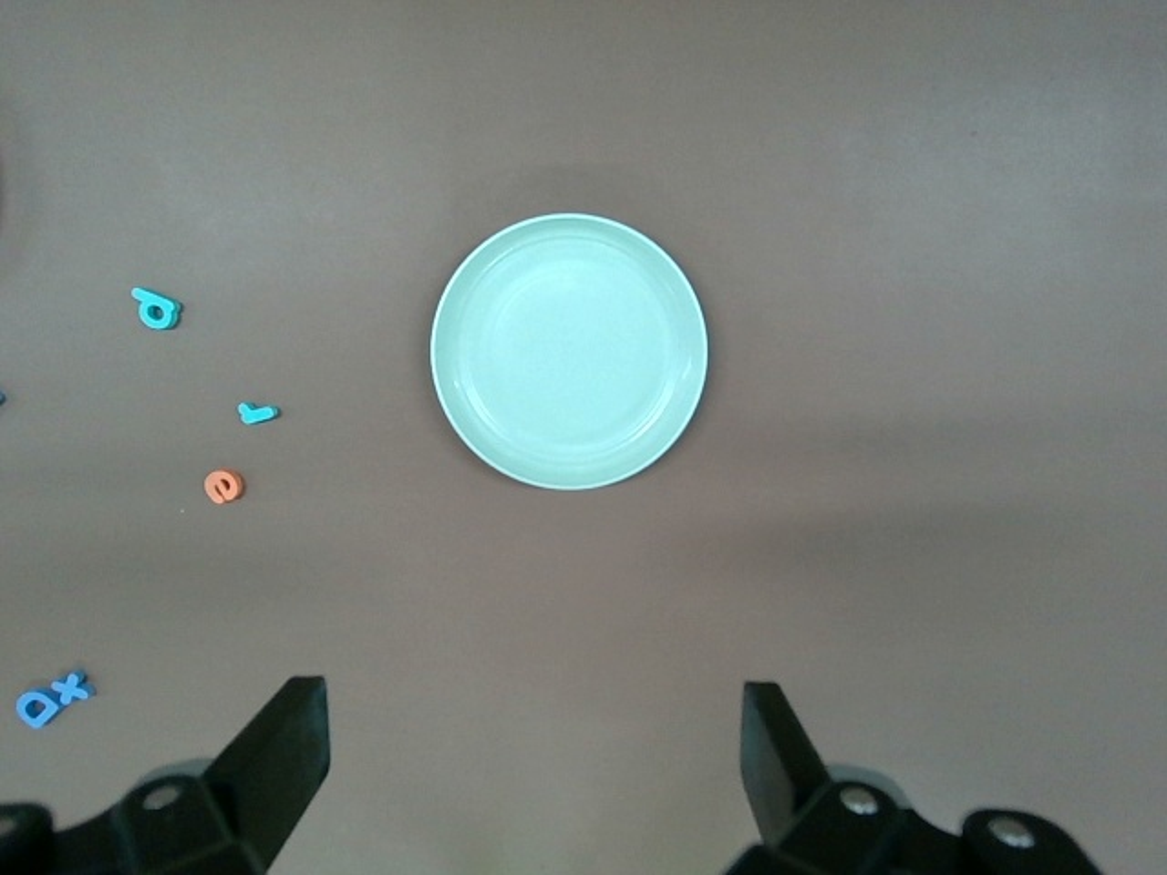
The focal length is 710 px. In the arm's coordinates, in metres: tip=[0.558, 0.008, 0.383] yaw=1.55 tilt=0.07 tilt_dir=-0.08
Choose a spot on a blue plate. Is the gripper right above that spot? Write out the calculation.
Blue plate: pixel (569, 347)
Going straight down, the gripper lands at: (570, 428)
Error right in the picture ≈ 0.001 m
Error up in the picture ≈ 0.061 m
Picture right, in the arm's axes = (cos(yaw), sin(yaw)) = (cos(1.55), sin(1.55)) = (0.021, 1.000)
Picture up, in the arm's axes = (-sin(yaw), cos(yaw)) = (-1.000, 0.021)
Move = error right · picture right + error up · picture up = 0.001 · (0.021, 1.000) + 0.061 · (-1.000, 0.021) = (-0.061, 0.002) m
New position = tip + move = (0.558, 0.008) + (-0.061, 0.002) = (0.497, 0.010) m
Length of the move = √((-0.061)² + 0.002²) = 0.061 m
Lined up (within 0.02 m)? 0.061 ≥ 0.02, so no
